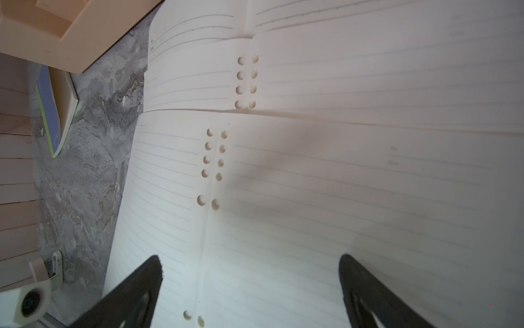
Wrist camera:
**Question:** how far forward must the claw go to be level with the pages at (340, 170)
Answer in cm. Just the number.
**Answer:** 3

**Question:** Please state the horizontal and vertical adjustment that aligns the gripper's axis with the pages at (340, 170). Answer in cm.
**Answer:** right 5, up 3

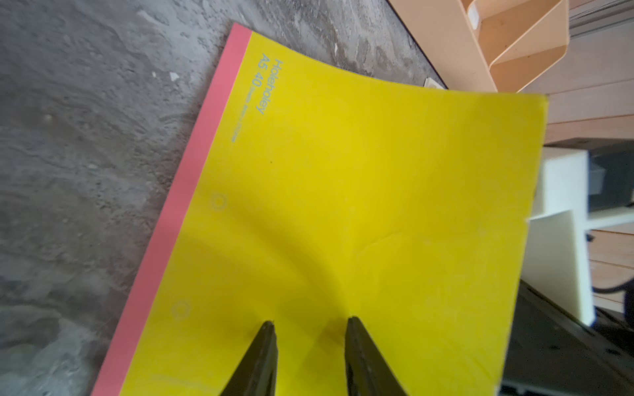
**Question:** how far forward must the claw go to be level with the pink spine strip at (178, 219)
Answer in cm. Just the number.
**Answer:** 3

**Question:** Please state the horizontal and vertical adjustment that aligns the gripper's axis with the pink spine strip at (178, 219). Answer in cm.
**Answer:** left 6, up 3

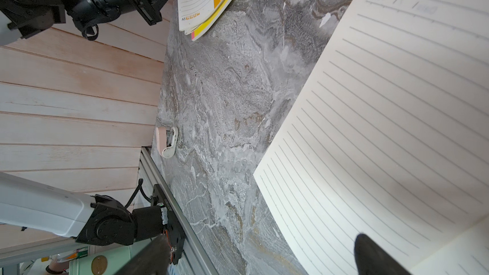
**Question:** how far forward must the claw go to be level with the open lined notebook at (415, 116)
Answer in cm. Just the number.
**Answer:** 6

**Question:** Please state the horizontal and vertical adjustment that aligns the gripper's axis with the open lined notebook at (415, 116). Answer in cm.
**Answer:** right 10, up 4

